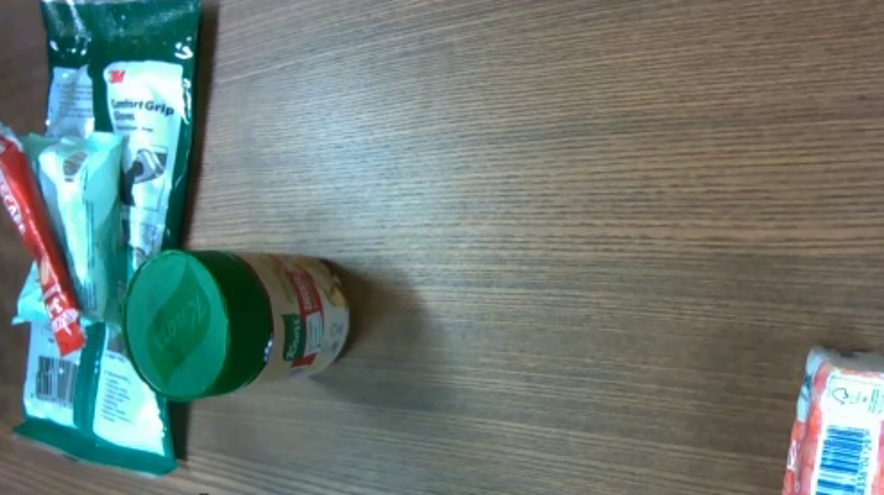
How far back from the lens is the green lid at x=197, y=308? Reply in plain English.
Along the camera's viewing axis, the green lid at x=197, y=308 is 24 cm out.

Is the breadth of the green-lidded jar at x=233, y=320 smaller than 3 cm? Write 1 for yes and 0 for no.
0

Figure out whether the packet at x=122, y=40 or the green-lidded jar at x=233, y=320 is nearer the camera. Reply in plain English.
The nearer to the camera, of the green-lidded jar at x=233, y=320 and the packet at x=122, y=40, is the green-lidded jar.

